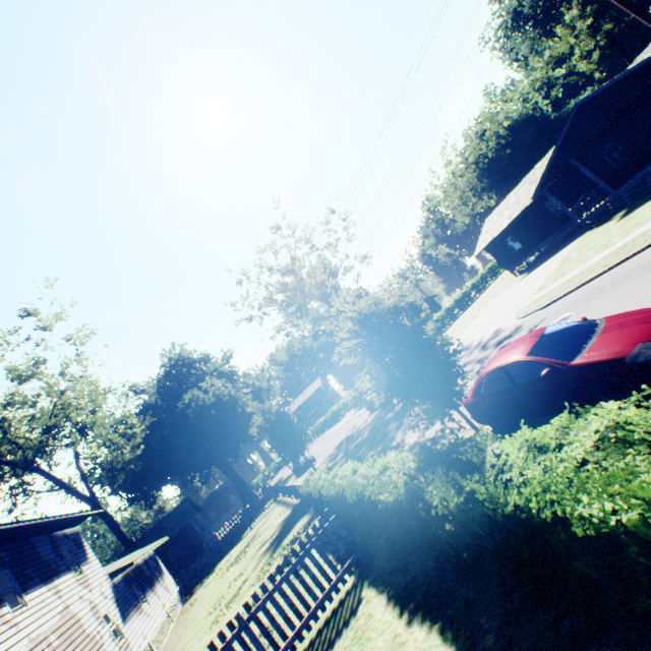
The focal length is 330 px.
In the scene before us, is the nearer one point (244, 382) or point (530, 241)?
point (530, 241)

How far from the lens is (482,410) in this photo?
8547 millimetres

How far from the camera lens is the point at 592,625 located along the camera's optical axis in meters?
3.33

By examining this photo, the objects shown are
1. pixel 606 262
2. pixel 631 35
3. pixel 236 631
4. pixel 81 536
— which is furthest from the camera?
pixel 631 35

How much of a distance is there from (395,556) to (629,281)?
11045 millimetres

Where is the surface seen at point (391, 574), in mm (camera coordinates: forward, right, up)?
(7219, 1455, -5516)

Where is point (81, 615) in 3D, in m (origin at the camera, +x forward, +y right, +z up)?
(13.60, -10.18, -12.14)

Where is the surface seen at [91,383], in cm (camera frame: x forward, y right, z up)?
(2836, -2043, -510)

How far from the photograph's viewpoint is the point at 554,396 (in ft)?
22.0

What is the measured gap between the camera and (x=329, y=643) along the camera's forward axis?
6871 millimetres

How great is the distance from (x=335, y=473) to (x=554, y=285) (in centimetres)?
1512

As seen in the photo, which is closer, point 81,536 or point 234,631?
point 234,631

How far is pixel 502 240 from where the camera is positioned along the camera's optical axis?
108ft

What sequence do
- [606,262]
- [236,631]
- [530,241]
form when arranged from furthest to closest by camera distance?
1. [530,241]
2. [606,262]
3. [236,631]

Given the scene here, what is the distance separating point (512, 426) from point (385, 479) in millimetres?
3640

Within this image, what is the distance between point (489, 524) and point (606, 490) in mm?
2070

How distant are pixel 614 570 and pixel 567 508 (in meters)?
0.67

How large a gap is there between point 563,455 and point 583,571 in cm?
106

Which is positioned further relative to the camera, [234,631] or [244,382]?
[244,382]

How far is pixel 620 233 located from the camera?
1619 cm

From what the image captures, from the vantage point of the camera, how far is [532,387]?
7.01 m

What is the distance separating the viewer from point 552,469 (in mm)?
3189

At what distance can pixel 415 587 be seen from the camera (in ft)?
20.5
